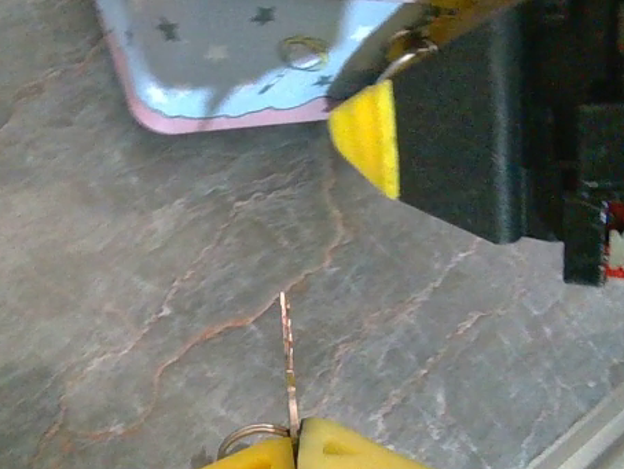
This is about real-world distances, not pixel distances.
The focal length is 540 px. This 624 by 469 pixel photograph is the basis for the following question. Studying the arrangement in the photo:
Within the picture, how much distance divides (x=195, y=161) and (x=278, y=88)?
47 mm

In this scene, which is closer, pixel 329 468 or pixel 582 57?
pixel 329 468

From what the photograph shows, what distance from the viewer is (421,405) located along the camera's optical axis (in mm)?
221

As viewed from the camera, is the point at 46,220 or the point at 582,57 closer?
the point at 582,57

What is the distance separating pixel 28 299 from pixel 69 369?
25 millimetres

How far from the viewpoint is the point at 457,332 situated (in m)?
0.240

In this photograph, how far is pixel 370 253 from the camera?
0.229 metres

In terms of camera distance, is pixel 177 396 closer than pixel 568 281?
No

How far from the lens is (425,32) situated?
0.171m

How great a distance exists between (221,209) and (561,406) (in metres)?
0.187

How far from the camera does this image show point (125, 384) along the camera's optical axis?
0.169 metres

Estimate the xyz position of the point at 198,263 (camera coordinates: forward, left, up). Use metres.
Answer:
(0.191, 0.041, -0.010)

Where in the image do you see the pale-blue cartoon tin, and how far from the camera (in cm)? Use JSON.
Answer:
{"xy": [215, 51], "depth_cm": 14.6}

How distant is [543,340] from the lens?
0.265 meters

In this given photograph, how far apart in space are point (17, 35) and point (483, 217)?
0.164 meters

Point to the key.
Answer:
(289, 354)

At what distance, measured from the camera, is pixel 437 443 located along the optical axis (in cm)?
21.9

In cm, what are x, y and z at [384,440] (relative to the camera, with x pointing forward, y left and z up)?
(20.8, -2.8, -8.0)

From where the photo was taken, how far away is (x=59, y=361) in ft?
0.530
